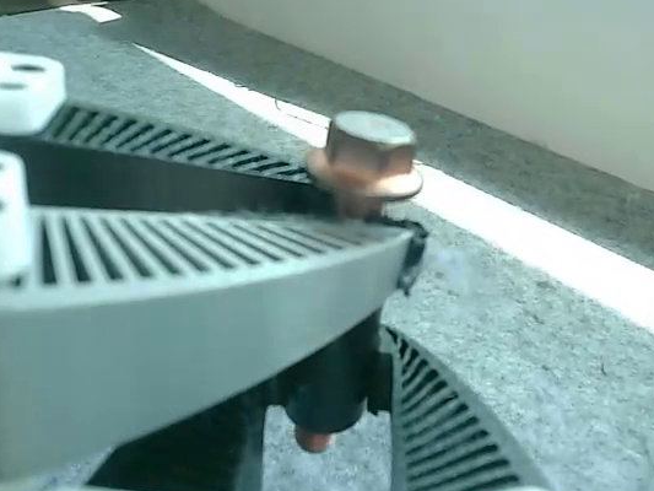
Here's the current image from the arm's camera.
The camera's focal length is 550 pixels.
Measured from the camera, the surface at (220,273) is 6.4cm away.
Seen from the camera, the surface at (557,192) lies at a depth of 41.7cm.
Between the surface at (239,66) and the surface at (592,193), the more distant from the lens is the surface at (239,66).
Along the camera's viewing axis, the surface at (195,7) is 69.5cm out.
In this image, the depth of the surface at (401,411) is roughly 9.8cm.
